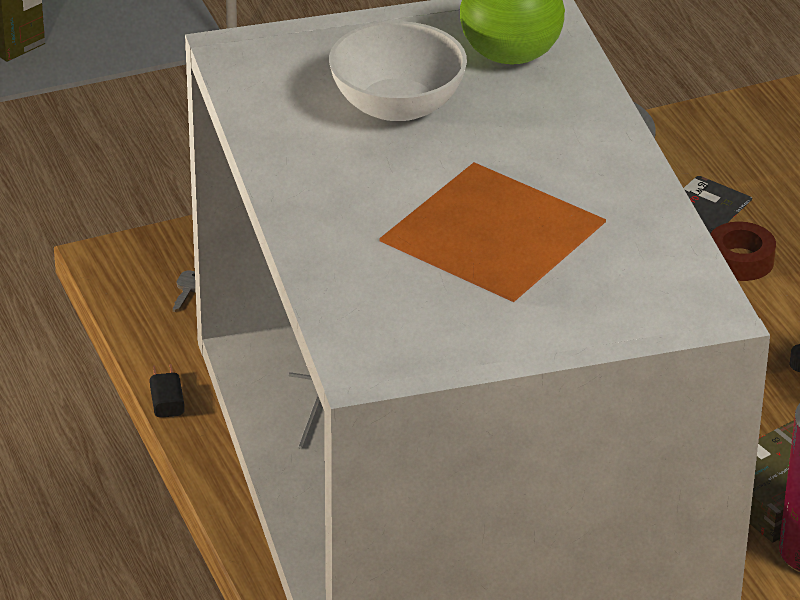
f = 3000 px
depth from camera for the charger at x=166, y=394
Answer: ~2.27 m
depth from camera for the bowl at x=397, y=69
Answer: ~2.11 m
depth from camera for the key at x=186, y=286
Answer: ~2.39 m
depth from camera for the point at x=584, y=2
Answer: ~4.09 m
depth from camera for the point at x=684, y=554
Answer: ~2.00 m
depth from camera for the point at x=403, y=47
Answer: ~2.11 m
